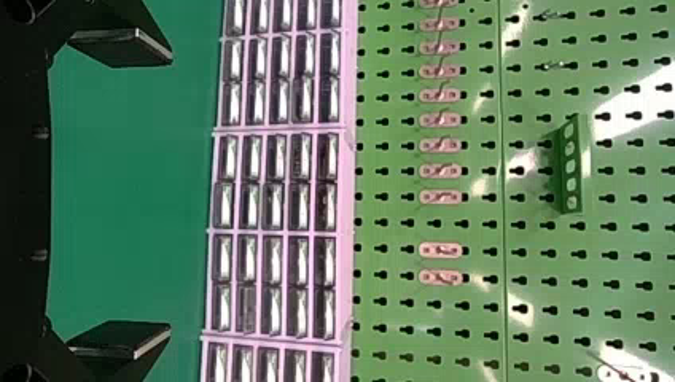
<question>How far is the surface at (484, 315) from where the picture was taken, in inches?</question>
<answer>24.2</answer>
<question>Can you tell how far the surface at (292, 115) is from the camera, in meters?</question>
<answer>0.556</answer>
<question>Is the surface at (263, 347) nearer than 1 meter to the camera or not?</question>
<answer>yep</answer>
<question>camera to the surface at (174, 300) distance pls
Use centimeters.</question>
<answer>48.1</answer>
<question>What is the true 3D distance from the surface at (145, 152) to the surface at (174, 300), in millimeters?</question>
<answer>210</answer>
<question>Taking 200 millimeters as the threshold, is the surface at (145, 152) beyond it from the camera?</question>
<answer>yep</answer>
